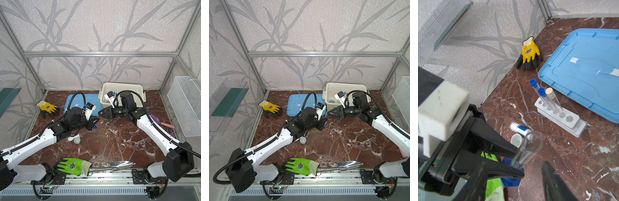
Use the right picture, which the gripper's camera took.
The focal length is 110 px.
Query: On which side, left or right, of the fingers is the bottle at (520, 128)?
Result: right
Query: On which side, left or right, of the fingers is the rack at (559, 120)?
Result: right
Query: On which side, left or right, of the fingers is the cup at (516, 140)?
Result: right
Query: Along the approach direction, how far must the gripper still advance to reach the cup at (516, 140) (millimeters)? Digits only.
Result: 233
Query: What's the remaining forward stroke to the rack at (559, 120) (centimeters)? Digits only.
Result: 19.4
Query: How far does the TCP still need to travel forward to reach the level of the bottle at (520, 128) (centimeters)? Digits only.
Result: 25.9
